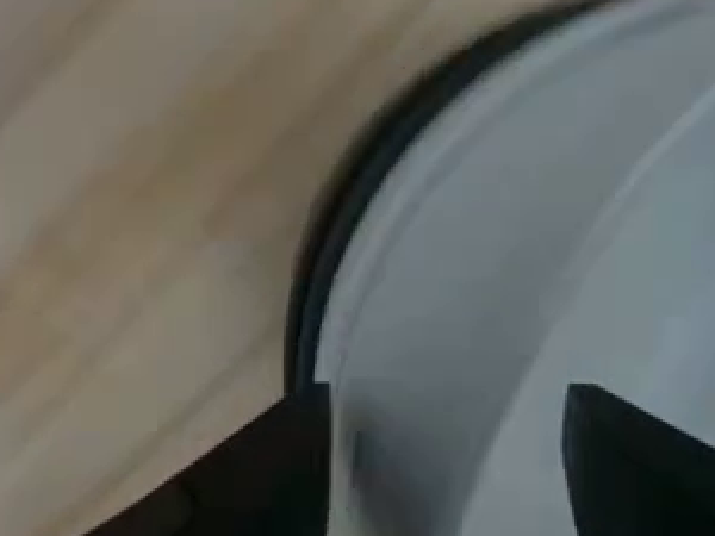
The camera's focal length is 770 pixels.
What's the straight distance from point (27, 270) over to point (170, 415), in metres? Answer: approx 0.06 metres
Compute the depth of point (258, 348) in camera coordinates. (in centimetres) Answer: Roughly 22 centimetres.
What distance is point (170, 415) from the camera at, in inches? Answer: Roughly 9 inches from the viewpoint.
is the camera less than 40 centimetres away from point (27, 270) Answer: Yes
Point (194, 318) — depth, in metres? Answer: The depth is 0.22 metres.
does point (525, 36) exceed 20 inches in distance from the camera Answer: No
